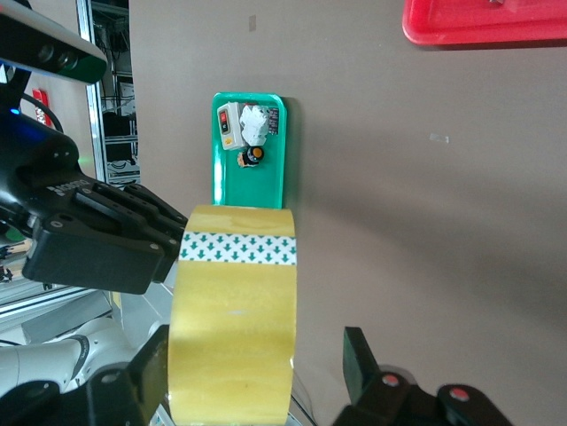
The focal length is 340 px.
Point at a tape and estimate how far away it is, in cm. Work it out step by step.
Location: (235, 295)
Edge pixels: (172, 314), (295, 317)
Size in the image = √((295 - 172)² + (317 - 314)²) = 123 px
True size ≈ 4.8 cm
Depth = focal length · true size / size in the image = 340 · 4.8 / 123 = 13.3 cm
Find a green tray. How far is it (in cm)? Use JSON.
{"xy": [251, 186], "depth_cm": 81.4}
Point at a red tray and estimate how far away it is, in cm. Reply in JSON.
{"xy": [431, 21], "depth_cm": 45.6}
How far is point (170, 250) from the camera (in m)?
0.218
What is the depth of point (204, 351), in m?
0.131
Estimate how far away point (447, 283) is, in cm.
51.8
